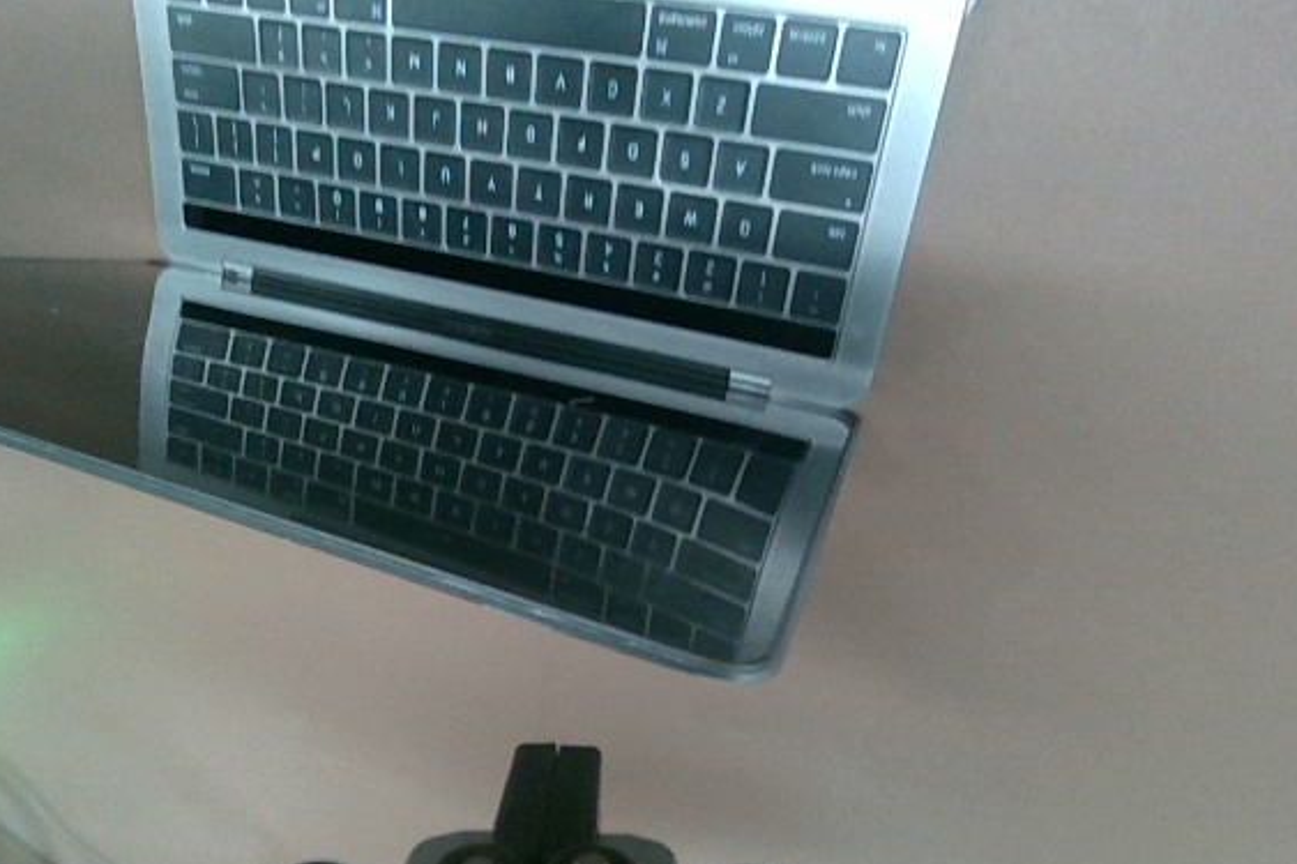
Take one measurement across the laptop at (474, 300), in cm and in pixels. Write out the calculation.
True size: about 27.8 cm
Opposite edges: (157, 300), (890, 300)
Size in the image = 890 - 157 = 733 px
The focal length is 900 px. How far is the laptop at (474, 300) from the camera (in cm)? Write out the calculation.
Distance from the camera = focal length * true size / size in the image = 900 * 27.8 / 733 = 34.1 cm
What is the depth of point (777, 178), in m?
0.288
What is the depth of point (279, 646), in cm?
46.3
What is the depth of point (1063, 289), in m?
0.281
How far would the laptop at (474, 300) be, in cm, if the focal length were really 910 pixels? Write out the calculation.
Distance from the camera = focal length * true size / size in the image = 910 * 27.8 / 733 = 34.5 cm
